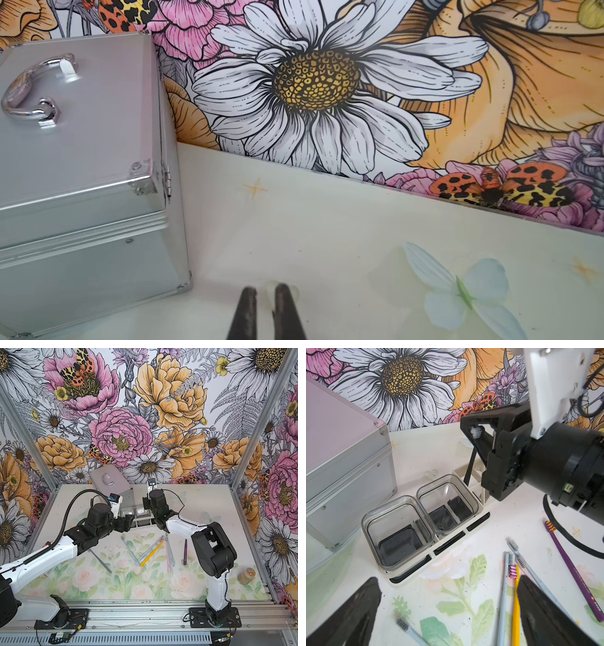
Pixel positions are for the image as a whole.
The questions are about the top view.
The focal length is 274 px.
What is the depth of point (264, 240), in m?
0.322
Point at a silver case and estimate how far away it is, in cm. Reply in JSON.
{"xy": [26, 160], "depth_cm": 18.5}
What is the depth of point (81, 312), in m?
0.248
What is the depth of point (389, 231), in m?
0.333
